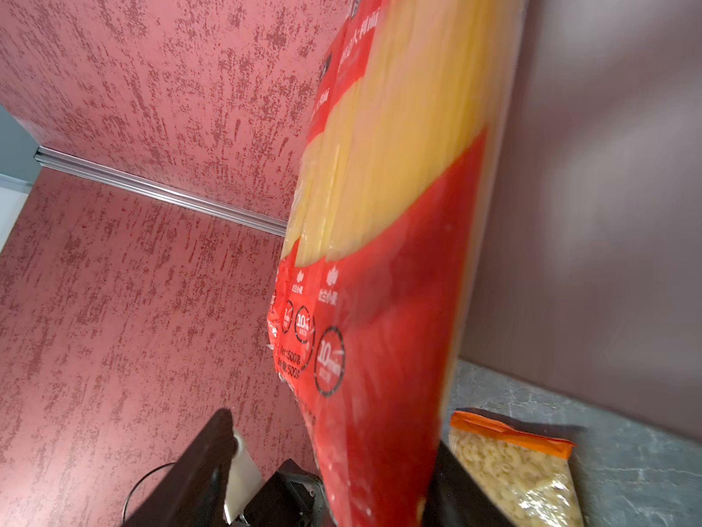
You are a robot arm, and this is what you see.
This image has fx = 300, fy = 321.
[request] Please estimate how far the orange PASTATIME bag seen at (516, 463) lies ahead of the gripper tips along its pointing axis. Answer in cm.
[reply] 15.7 cm
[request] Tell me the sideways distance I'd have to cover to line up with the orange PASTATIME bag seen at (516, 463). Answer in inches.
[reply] right by 10.2 in
